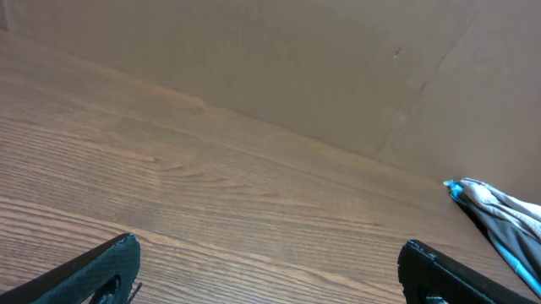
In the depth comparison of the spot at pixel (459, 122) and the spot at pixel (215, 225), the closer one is the spot at pixel (215, 225).
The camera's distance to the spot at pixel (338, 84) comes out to 581 mm.
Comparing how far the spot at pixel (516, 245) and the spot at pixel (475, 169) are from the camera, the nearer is the spot at pixel (516, 245).
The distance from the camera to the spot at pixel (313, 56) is 548 mm.
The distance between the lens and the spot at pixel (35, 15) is 500 mm.
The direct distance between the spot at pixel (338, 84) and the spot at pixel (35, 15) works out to 591 mm.
